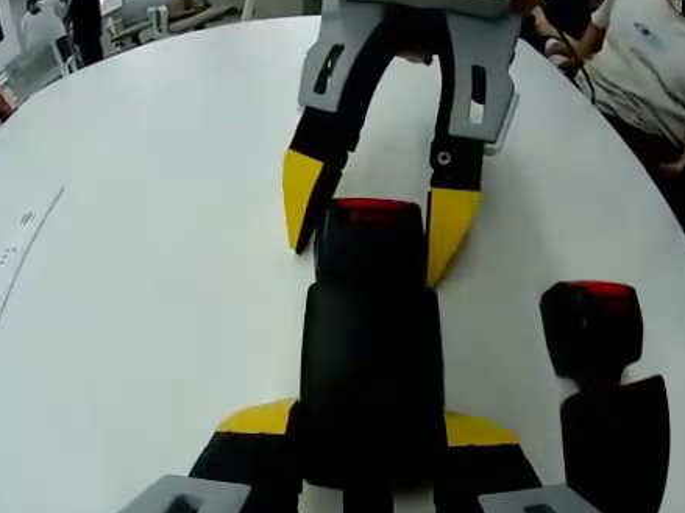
Q: Give the depth of pixel (x=287, y=11) relative to the camera.
[A] 186.3 centimetres
[B] 402.4 centimetres
A: [A] 186.3 centimetres
Q: Could you check if pixel (x=228, y=100) is closer to the camera than 15 centimetres?
[A] No
[B] Yes
A: [A] No
Q: Camera distance of pixel (x=453, y=74)?
[A] 6.0 centimetres
[B] 12.7 centimetres
[C] 2.9 centimetres
A: [B] 12.7 centimetres
Q: I want to know how far pixel (x=228, y=100) is from pixel (x=287, y=11).
[A] 120.0 centimetres
[B] 425.7 centimetres
[C] 226.0 centimetres
A: [C] 226.0 centimetres
Q: How far would I have to move to get from pixel (x=440, y=219) to pixel (x=94, y=268) in a straight line?
[A] 20.0 centimetres
[B] 13.6 centimetres
A: [A] 20.0 centimetres
Q: Is pixel (x=551, y=195) nearer the camera than pixel (x=273, y=318), or is it the reverse?
[A] pixel (x=551, y=195)
[B] pixel (x=273, y=318)
A: [B] pixel (x=273, y=318)
Q: Which of pixel (x=440, y=219) and pixel (x=94, y=268) is the camera farther from?
[A] pixel (x=94, y=268)
[B] pixel (x=440, y=219)
A: [A] pixel (x=94, y=268)
Q: What distance separates pixel (x=453, y=74) from pixel (x=273, y=318)?
[A] 20.0 centimetres
[B] 13.8 centimetres
[C] 42.2 centimetres
[D] 29.1 centimetres
A: [B] 13.8 centimetres
